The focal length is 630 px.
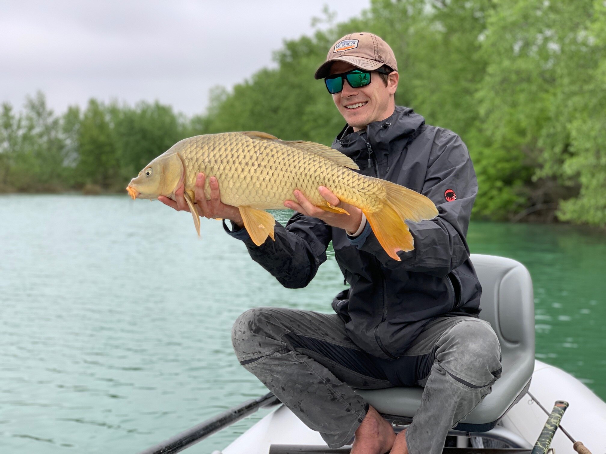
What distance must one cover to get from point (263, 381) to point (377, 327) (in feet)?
1.61

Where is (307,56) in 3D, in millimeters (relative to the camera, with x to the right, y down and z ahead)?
(369, -12718, 47031)

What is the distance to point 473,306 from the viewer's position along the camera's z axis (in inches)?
98.3

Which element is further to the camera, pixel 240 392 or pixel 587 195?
pixel 587 195

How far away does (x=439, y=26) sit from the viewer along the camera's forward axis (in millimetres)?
30484

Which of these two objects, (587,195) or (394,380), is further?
(587,195)

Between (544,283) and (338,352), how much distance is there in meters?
10.3

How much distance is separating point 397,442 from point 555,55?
62.9 feet

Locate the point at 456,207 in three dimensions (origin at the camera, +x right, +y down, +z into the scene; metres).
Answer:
(0.54, -0.07, 2.24)

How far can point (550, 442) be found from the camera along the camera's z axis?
7.70 ft

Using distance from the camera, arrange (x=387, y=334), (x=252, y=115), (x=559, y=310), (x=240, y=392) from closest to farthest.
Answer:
1. (x=387, y=334)
2. (x=240, y=392)
3. (x=559, y=310)
4. (x=252, y=115)

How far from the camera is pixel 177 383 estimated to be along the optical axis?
6402mm

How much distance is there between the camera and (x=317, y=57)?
41156 mm

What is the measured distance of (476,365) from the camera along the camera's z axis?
206 cm

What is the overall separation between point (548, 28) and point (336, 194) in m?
18.8

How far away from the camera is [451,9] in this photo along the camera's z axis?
28031mm

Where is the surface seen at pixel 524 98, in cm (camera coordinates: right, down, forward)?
(691, -400, 1967)

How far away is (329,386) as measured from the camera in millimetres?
2402

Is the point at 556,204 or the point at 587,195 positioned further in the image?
the point at 556,204

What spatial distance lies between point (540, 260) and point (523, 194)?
1326 cm

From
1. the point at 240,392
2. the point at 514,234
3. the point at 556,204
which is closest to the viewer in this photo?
the point at 240,392

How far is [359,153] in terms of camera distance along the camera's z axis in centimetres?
260

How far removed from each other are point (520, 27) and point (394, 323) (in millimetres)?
19077
